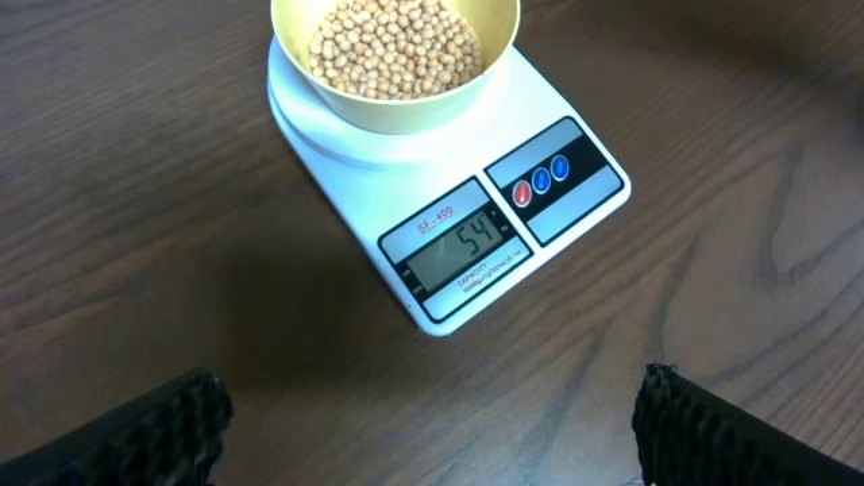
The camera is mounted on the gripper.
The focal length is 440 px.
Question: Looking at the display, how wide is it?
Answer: Close to 2.0 cm.

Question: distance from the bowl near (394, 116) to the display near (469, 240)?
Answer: Roughly 7.6 cm.

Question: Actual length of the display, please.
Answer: I'd say 5.1 cm.

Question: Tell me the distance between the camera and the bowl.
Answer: Close to 21.3 cm.

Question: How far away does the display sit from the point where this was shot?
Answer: It's roughly 23.8 cm from the lens.

